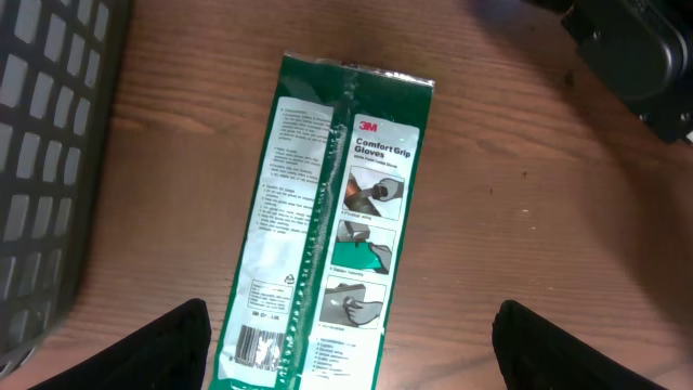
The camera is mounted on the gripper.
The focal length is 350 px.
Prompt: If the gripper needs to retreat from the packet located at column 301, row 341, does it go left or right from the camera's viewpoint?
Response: right

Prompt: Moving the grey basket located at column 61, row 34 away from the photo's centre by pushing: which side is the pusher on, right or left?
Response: right

